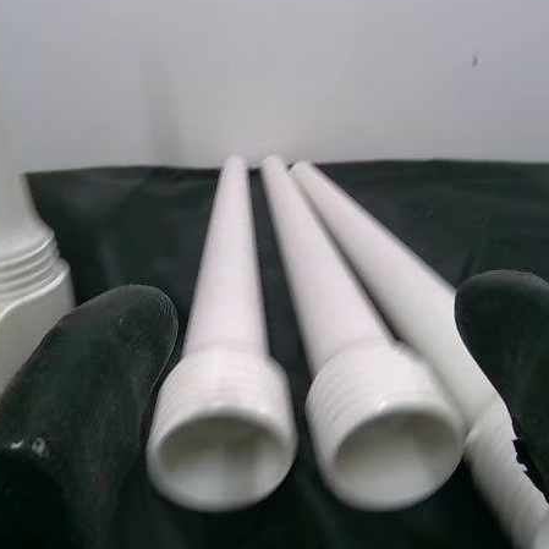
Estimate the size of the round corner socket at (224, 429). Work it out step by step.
Physical span ≈ 5.7 cm
Edge pixels: (210, 510), (239, 350)
Apparent span = √((239 − 210)² + (510 − 350)²) = 163 px
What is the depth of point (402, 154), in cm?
56.4
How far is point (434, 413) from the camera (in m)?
0.159
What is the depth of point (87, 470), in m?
0.061
